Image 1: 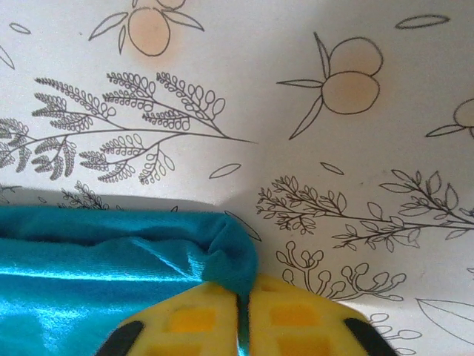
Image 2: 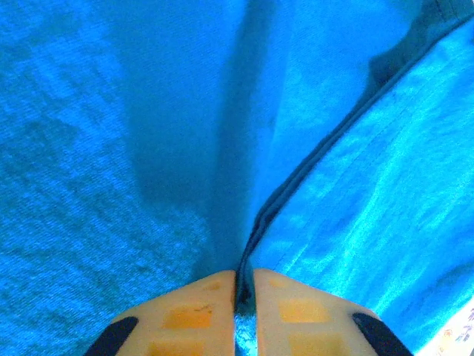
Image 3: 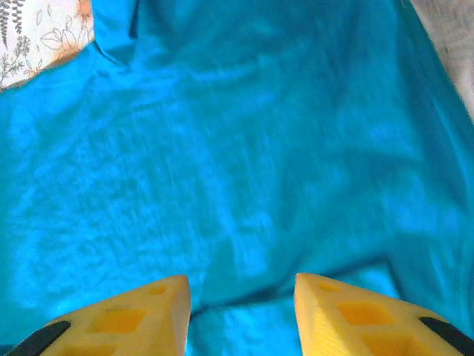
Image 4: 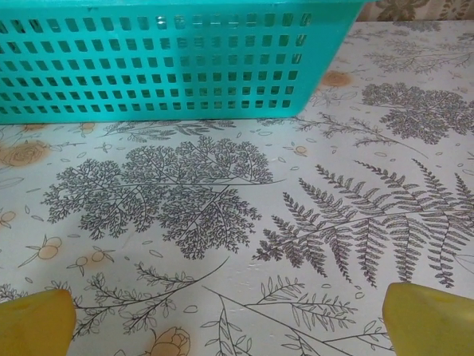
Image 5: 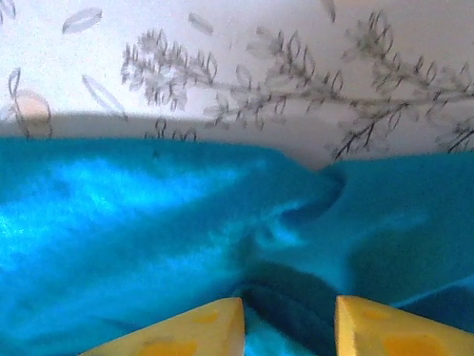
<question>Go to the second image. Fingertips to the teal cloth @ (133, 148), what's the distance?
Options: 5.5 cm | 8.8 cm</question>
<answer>5.5 cm</answer>
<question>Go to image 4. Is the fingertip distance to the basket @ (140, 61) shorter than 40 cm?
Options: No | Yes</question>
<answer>Yes</answer>
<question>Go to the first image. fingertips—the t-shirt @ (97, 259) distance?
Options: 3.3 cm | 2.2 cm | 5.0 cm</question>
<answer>5.0 cm</answer>
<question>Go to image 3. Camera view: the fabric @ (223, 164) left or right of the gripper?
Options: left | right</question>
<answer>left</answer>
